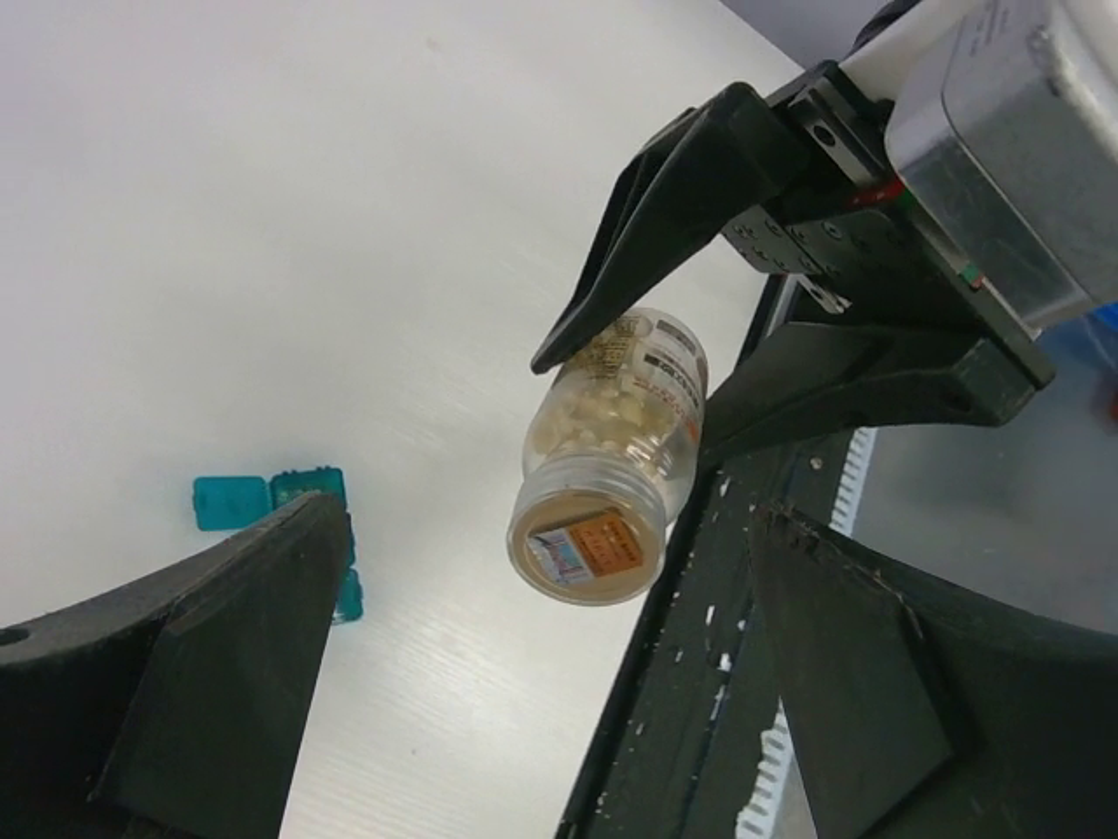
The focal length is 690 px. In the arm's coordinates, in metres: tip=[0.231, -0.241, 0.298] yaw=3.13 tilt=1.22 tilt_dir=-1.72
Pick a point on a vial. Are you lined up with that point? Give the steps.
Vial: pixel (612, 444)
Where the gripper would land if lowered vertically: (518, 520)
Offset right in the image ≈ 0.024 m
Offset up in the image ≈ 0.020 m
Image right, in the arm's axes = (cos(yaw), sin(yaw)) = (cos(3.13), sin(3.13)) = (-1.000, 0.012)
Image up, in the arm's axes = (-sin(yaw), cos(yaw)) = (-0.012, -1.000)
Move = offset right × image right + offset up × image up = 0.024 × (-1.000, 0.012) + 0.020 × (-0.012, -1.000) = (-0.024, -0.020) m
Goal = tip + move = (0.231, -0.241) + (-0.024, -0.020) = (0.207, -0.261) m
Length of the move = √((-0.024)² + (-0.020)²) = 0.031 m
Lined up (within 0.02 m)? 0.031 ≥ 0.02, so no
